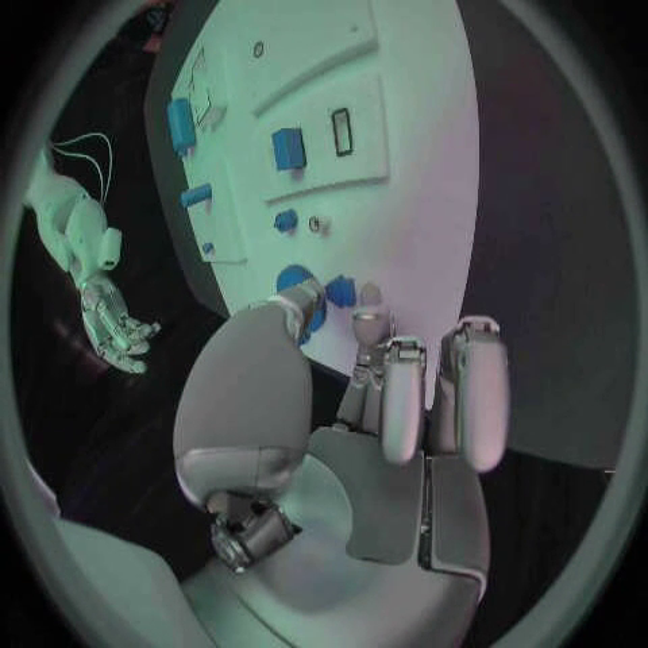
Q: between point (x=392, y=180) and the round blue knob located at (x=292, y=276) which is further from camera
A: The round blue knob located at (x=292, y=276), by depth.
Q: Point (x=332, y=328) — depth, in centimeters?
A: That's 18.6 cm.
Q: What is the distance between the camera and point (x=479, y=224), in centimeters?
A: I'd say 7.8 cm.
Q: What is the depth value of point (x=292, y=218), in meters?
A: That's 0.142 m.
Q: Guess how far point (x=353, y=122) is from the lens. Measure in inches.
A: It's about 3.2 in away.
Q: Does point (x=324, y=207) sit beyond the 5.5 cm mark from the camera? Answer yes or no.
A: Yes.
